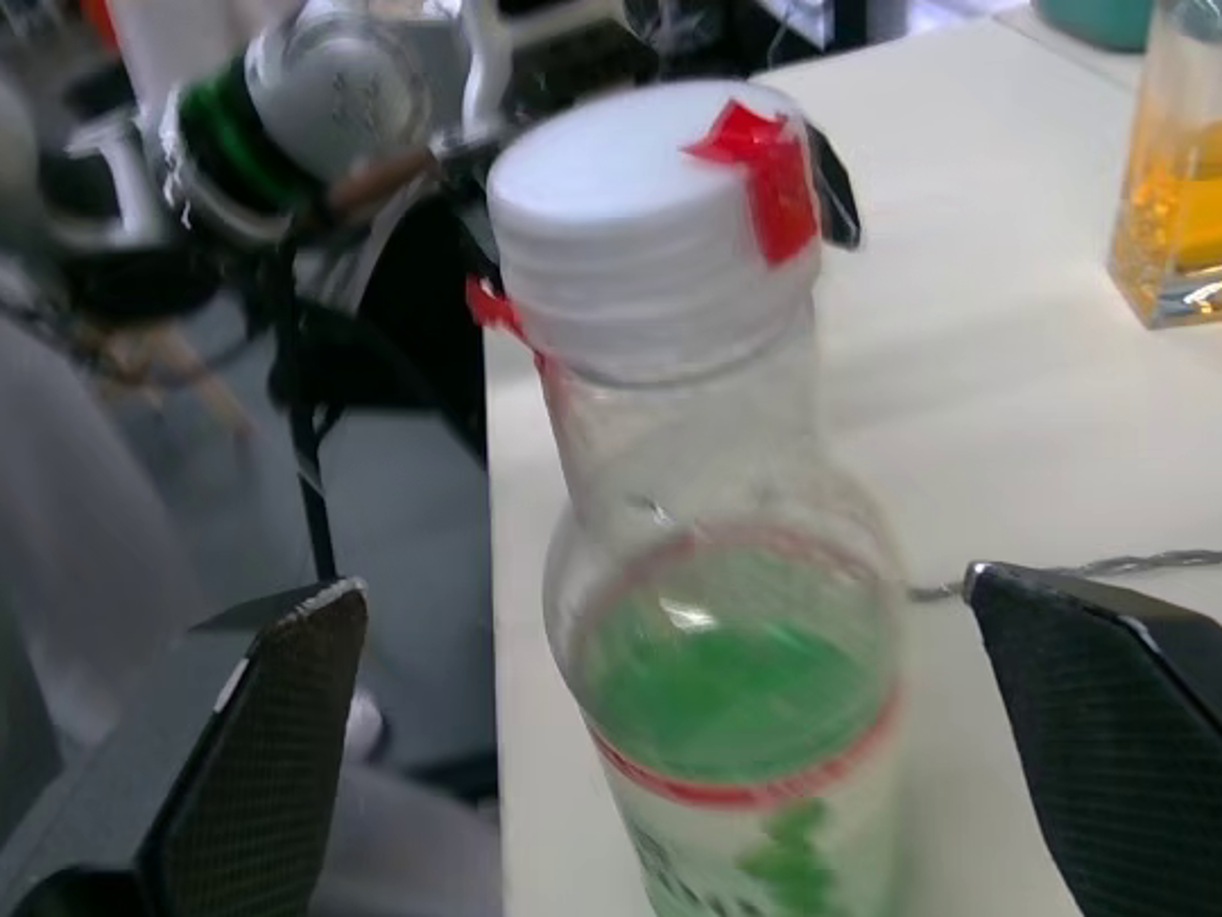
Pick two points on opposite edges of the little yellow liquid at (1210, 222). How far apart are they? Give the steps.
True size ≈ 7.6 cm
Edges: (1210, 125), (1210, 318)
Size in pixels = 318 - 125 = 193 px
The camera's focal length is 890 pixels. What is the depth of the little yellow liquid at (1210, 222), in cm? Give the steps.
Distance from the camera = focal length * true size / size in pixels = 890 * 7.6 / 193 = 35.0 cm
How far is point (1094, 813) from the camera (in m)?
0.080
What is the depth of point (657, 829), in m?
0.169
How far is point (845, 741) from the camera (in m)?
0.152
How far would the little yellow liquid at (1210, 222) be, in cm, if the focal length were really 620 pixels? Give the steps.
Distance from the camera = focal length * true size / size in pixels = 620 * 7.6 / 193 = 24.4 cm
